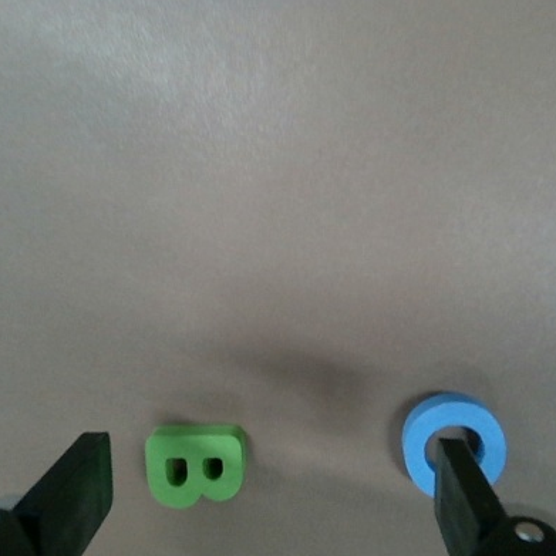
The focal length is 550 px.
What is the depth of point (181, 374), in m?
0.18
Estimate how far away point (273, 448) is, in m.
0.18
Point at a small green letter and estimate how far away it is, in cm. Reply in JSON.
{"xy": [195, 461], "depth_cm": 17.6}
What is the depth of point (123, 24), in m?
0.17
